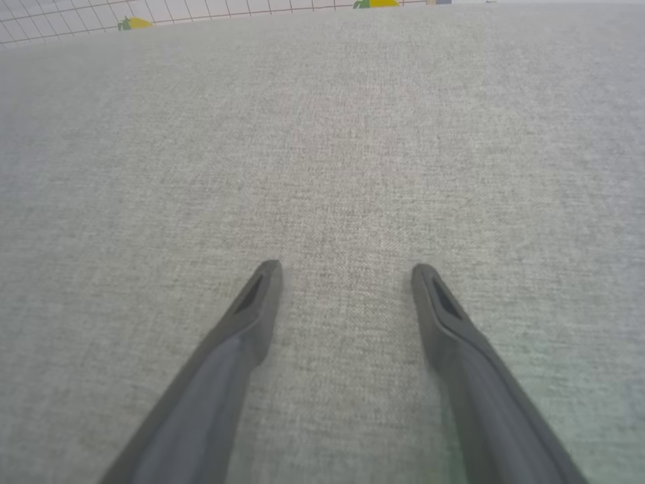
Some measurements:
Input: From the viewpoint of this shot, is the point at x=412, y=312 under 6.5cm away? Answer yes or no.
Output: no
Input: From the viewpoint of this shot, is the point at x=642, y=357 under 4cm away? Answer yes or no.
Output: no
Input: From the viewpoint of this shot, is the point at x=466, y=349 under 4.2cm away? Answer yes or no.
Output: no
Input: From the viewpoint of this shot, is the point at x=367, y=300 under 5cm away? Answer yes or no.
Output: no
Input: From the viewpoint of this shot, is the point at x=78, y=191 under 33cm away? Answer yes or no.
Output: yes
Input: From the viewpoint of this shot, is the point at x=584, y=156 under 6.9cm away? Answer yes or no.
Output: no
